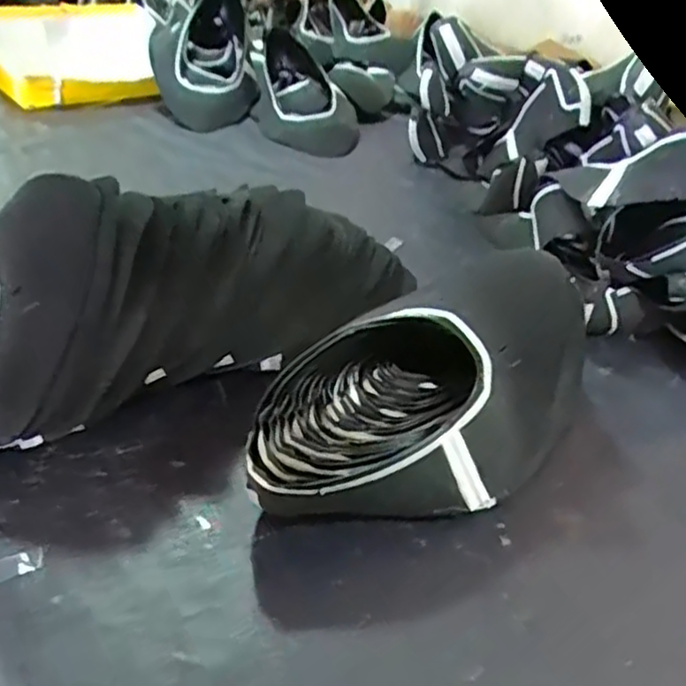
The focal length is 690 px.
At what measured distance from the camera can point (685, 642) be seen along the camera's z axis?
15.43 inches

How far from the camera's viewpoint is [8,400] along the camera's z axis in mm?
424

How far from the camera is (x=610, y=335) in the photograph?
67.3cm

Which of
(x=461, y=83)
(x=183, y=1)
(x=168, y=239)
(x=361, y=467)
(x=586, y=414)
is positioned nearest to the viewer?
(x=361, y=467)

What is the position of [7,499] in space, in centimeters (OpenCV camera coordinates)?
(-21.2, 9.8, 43.3)

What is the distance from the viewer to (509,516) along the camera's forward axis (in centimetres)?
46.2

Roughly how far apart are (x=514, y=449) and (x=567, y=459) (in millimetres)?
80

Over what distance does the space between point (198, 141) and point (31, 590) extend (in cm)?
72.5

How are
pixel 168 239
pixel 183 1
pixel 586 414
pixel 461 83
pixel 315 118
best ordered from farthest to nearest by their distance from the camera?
pixel 183 1, pixel 315 118, pixel 461 83, pixel 586 414, pixel 168 239

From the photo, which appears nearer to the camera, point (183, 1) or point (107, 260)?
point (107, 260)

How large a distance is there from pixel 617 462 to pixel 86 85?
2.984 feet

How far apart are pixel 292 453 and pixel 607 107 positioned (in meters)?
0.658

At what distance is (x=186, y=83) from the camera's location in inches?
42.80

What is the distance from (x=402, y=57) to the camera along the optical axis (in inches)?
54.66

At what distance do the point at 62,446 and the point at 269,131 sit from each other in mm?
711

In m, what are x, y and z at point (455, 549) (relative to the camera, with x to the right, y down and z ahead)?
(0.072, 0.131, 0.437)

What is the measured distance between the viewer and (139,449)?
47.1cm

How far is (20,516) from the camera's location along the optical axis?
0.427m

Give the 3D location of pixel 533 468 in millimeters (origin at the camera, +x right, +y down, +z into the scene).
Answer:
(134, 88, 482)

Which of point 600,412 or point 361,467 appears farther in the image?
point 600,412

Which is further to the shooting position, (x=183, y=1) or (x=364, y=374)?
(x=183, y=1)

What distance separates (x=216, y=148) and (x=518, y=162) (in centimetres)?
43.2

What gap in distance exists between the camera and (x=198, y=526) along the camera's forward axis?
1.416 feet
